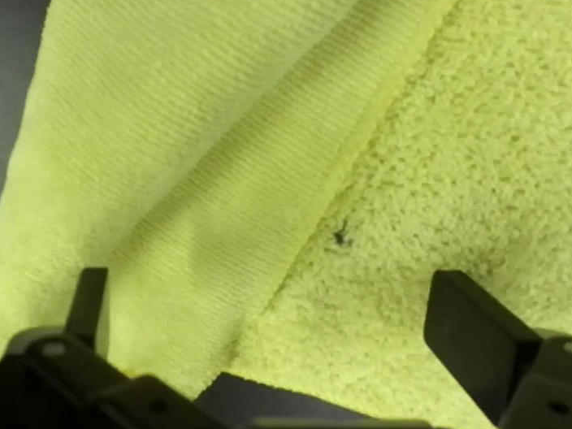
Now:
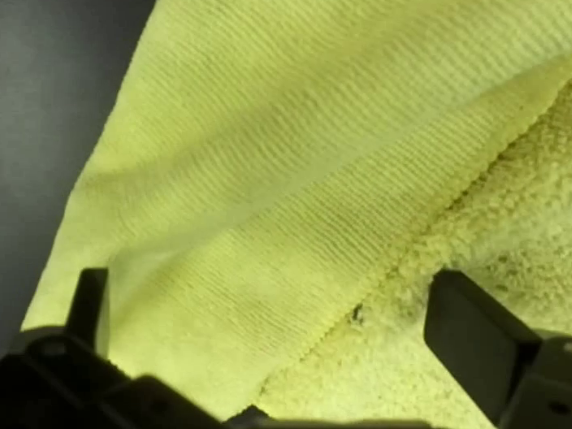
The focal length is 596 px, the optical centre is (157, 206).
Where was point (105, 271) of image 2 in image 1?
on the gripper
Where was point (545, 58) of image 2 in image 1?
out of view
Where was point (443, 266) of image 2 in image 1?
moved
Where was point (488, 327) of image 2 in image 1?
on the gripper
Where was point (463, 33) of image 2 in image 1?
out of view
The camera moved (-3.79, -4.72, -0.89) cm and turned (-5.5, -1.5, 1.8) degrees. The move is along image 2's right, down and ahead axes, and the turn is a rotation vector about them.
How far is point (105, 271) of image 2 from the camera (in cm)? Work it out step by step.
Same point in image 1: it moves with the camera, so can't triangulate
Depth by eye ≈ 15.3 cm
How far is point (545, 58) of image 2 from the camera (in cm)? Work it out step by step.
Same point in image 1: out of view, so can't triangulate
Depth by eye ≈ 12.7 cm
